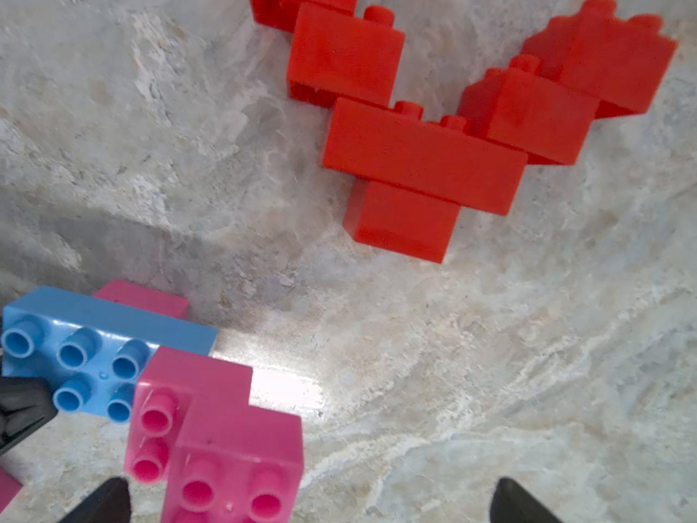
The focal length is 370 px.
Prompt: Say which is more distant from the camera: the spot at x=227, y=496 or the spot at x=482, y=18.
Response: the spot at x=482, y=18

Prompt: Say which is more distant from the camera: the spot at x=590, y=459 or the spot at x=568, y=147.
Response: the spot at x=590, y=459

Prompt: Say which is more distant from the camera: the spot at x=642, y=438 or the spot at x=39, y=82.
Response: the spot at x=642, y=438

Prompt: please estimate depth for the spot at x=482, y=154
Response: 12.4 cm

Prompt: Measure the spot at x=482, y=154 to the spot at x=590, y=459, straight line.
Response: 17.2 cm

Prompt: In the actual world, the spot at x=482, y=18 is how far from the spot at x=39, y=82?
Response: 16.2 cm

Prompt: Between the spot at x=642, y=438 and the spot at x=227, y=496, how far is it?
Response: 21.9 cm

